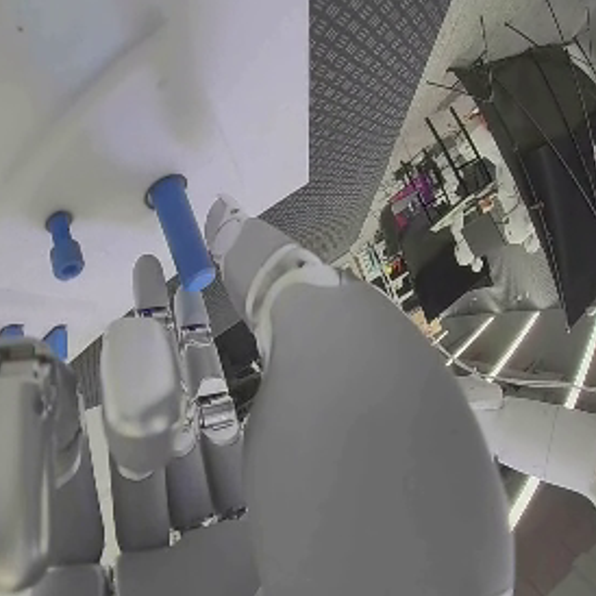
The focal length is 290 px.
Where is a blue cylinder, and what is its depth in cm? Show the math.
Pixel: (168, 196)
Edges: (161, 178), (199, 290)
Span in the image = √((199 − 161)² + (290 − 178)²) = 118 px
Actual span ≈ 4.7 cm
Depth = focal length × actual span / span in the image = 290 × 4.7 / 118 = 11.6 cm
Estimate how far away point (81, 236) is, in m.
0.120
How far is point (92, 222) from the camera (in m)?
0.118
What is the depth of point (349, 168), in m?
0.249
